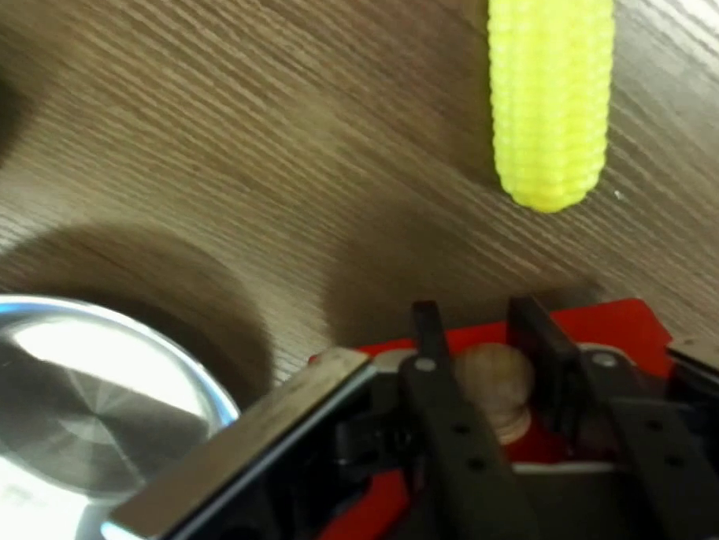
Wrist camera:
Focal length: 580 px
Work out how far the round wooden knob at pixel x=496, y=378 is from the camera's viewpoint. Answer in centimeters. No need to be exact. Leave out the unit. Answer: 14
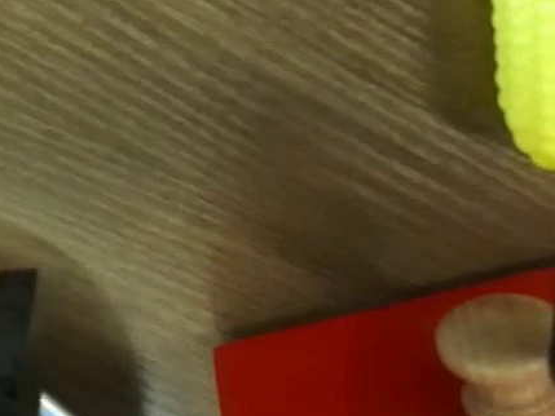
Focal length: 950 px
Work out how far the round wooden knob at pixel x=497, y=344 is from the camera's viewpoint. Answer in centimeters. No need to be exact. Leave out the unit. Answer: 20
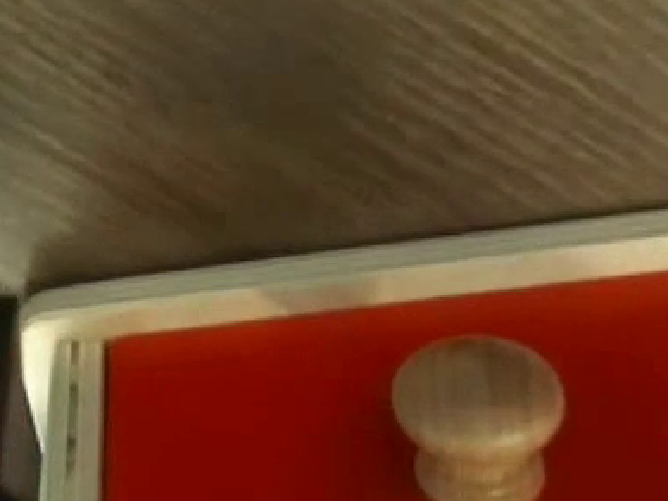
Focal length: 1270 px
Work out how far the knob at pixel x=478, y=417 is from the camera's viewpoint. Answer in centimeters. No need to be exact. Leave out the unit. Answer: 19
